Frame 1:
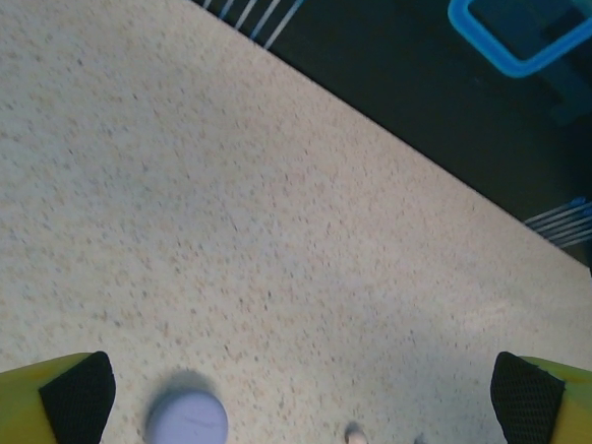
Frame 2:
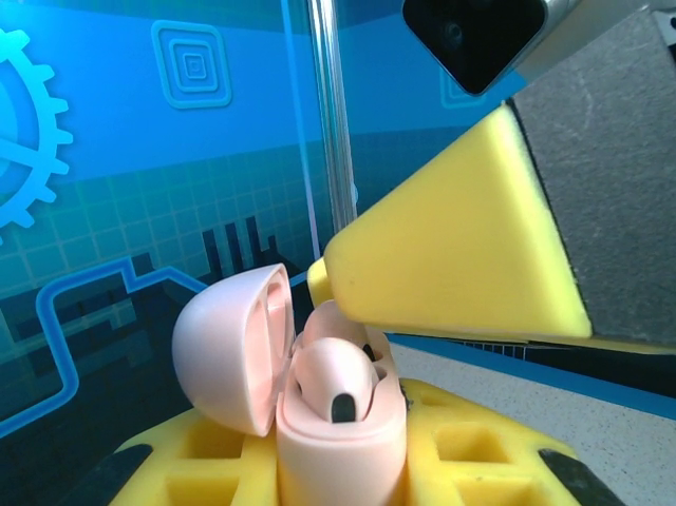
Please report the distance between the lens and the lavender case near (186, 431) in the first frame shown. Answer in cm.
The depth is 23.2 centimeters.
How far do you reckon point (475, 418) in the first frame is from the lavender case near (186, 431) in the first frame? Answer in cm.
That's roughly 32.3 centimeters.
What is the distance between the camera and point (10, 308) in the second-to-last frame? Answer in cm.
The camera is 22.4 centimeters from point (10, 308) in the second-to-last frame.
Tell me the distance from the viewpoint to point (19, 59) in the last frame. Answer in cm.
Depth: 44.0 centimeters.
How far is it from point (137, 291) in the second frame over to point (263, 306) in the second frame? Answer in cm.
Estimated: 56.4 centimeters.
